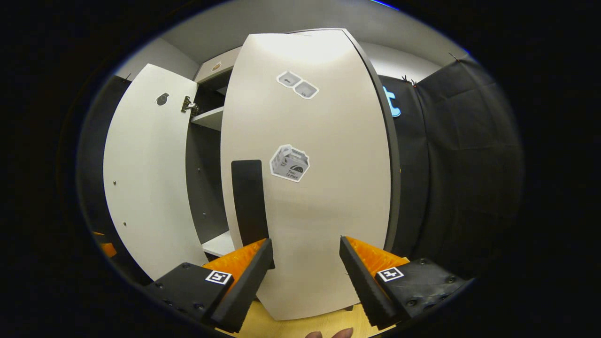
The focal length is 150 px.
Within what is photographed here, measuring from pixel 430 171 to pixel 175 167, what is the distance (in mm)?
1300

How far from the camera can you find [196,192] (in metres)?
0.356

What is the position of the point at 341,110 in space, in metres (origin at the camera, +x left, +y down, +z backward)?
(-0.067, -0.118, -0.227)

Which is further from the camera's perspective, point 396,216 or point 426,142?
point 426,142

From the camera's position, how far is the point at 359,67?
223 millimetres

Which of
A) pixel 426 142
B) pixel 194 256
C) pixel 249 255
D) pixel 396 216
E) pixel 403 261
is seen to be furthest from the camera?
pixel 426 142

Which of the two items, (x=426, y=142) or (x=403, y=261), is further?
(x=426, y=142)

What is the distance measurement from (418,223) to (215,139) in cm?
131.1

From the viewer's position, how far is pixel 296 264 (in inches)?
9.45

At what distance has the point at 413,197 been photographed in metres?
0.781

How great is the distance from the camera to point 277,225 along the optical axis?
9.43 inches

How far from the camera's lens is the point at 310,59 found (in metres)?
0.228

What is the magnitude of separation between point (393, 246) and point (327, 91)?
110.9cm

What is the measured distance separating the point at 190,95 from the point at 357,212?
0.536 metres

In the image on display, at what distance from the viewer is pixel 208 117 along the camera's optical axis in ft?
1.119

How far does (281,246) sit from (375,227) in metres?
0.172

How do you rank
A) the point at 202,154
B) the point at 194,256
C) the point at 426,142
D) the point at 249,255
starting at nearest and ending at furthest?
the point at 249,255
the point at 194,256
the point at 202,154
the point at 426,142

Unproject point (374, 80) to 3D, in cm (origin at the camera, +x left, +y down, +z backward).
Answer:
(-14.4, -20.4, -21.7)

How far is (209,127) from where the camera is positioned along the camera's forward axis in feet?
1.376

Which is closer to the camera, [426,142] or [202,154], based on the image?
[202,154]

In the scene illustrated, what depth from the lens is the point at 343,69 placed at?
225mm

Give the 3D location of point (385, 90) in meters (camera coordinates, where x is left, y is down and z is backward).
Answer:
(-0.602, -0.665, -0.798)

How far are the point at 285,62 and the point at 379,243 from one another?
1.463 feet
